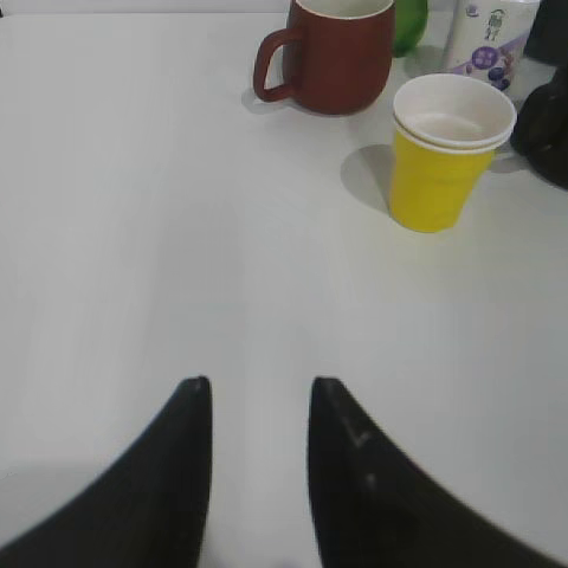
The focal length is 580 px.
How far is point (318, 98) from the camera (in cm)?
47.3
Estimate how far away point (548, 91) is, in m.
0.39
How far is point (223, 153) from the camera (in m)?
0.45
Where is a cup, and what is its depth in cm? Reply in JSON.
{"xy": [335, 40], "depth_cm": 43.5}
